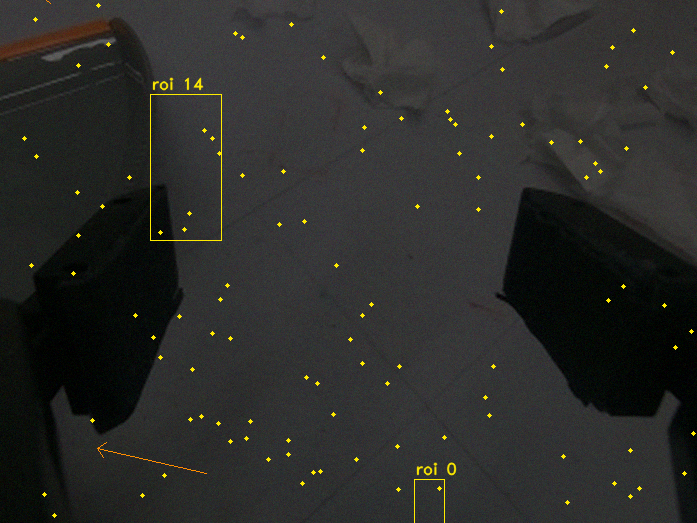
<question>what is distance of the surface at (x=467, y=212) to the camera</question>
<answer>190 mm</answer>
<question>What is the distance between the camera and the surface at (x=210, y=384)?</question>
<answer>146 mm</answer>
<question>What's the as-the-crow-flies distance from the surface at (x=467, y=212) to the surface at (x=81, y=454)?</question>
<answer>156 mm</answer>
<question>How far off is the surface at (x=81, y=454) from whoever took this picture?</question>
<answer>131 mm</answer>
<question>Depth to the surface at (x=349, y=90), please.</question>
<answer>213 mm</answer>
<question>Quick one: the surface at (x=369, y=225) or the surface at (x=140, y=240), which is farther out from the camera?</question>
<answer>the surface at (x=369, y=225)</answer>
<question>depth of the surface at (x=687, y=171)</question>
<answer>214 mm</answer>
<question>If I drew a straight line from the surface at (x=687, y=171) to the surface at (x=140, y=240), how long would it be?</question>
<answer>228 mm</answer>
